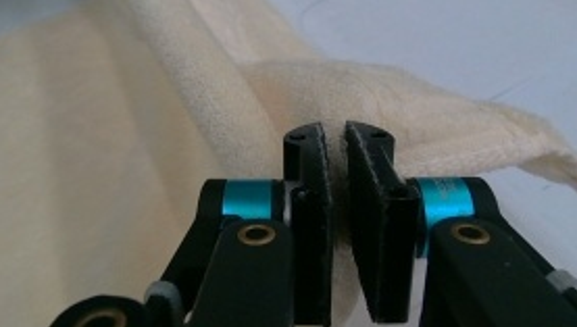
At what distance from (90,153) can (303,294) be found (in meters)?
0.225

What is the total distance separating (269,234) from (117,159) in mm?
218

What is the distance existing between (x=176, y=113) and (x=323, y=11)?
0.442 feet

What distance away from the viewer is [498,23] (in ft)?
0.992

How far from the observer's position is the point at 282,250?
6.7 centimetres

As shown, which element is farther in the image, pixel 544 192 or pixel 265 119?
pixel 544 192

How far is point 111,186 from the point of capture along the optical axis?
0.831 ft

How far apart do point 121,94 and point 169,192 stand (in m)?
0.091

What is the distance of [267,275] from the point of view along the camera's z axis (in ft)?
0.202

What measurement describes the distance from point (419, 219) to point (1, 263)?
0.231 metres

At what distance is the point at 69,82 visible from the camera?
0.310 m

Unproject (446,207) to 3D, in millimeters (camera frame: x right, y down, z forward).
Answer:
(28, 8, 80)

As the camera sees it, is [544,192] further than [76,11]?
No

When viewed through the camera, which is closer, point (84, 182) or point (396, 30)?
point (84, 182)

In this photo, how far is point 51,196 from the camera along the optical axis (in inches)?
9.98

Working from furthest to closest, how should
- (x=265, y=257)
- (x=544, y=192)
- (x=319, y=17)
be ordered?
(x=319, y=17)
(x=544, y=192)
(x=265, y=257)

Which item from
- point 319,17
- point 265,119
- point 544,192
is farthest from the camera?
point 319,17

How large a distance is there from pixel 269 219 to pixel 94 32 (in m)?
0.324

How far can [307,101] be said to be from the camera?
0.158 m

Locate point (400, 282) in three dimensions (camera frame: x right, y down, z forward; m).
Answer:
(0.020, 0.021, 0.083)

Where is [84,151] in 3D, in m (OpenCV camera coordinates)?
(-0.123, -0.008, 0.271)

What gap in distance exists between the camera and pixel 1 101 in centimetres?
30.6

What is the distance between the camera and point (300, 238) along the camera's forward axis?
8.1 cm
